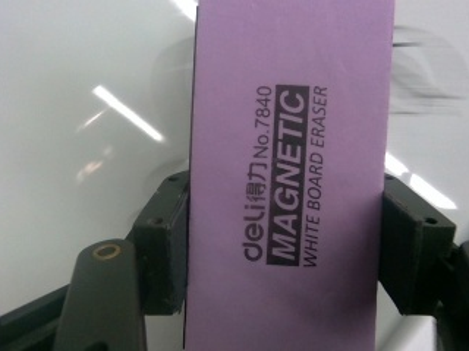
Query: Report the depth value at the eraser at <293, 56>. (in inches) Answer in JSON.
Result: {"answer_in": 3.2}
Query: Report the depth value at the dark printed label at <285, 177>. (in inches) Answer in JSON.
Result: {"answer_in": 3.3}
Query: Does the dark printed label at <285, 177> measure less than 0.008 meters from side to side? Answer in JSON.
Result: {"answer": false}
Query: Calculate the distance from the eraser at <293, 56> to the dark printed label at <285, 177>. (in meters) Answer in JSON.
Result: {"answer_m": 0.031}
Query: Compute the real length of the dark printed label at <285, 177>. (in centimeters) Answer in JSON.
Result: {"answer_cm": 4.8}
